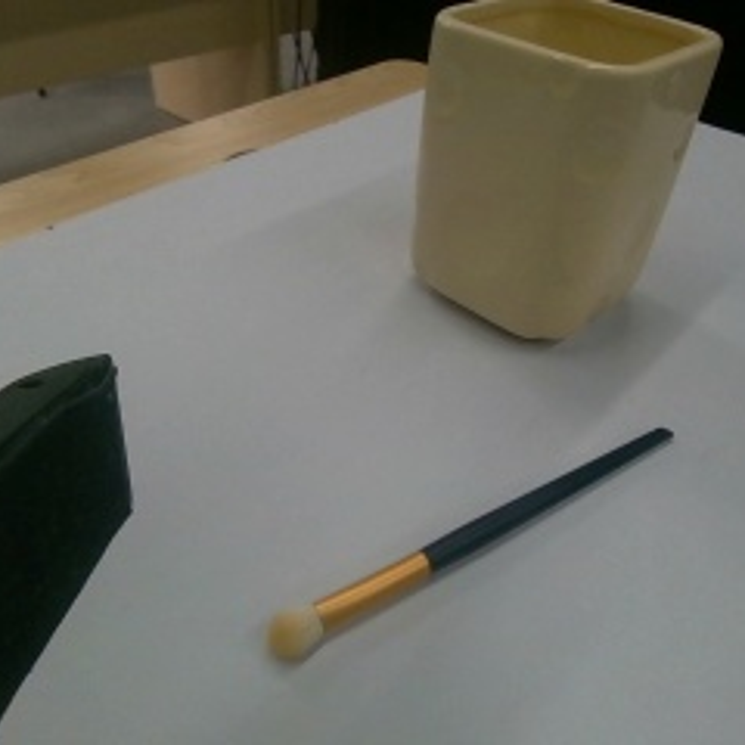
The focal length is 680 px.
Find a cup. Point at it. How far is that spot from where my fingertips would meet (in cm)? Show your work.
Where the fingertips would meet: pixel (448, 384), depth ≈ 11.2 cm
Cup: pixel (569, 79), depth ≈ 20.6 cm
Ahead = object depth − fingertip depth = 20.6 − 11.2 = 9.4 cm
Right of the fingertips ≈ 4.6 cm
Down from the fingertips ≈ -9.2 cm
Distance = √(ahead² + right² + down²) = √(9.4² + 4.6² + (-9.2)²) = 13.9 cm
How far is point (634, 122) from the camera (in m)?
0.211
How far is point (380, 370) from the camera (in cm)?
25.9
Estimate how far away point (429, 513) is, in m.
0.211
